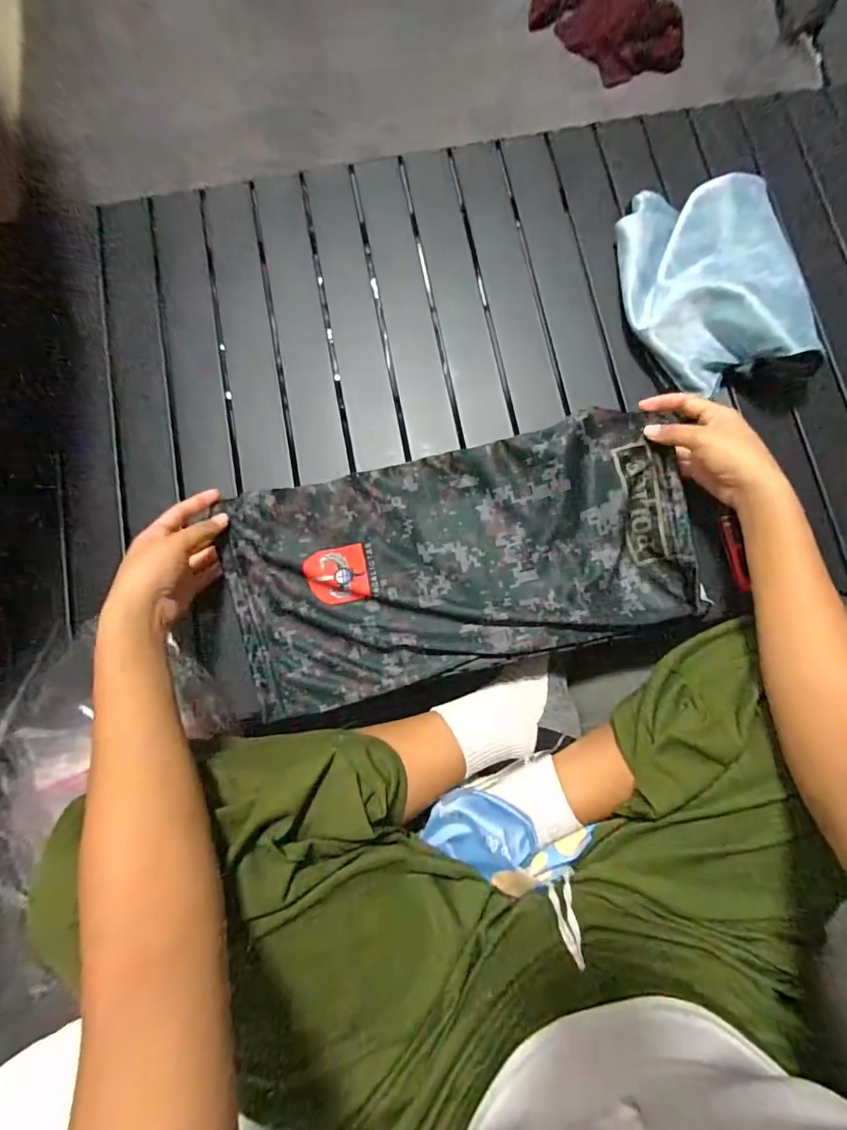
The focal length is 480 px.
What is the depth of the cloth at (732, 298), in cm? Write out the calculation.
Opposite edges: (737, 172), (781, 386)
Real span ≈ 22.2 cm
Span in the image = sqrt((781 - 737)^2 + (386 - 172)^2) = 218 px
Distance from the camera = focal length * real span / span in the image = 480 * 22.2 / 218 = 48.9 cm
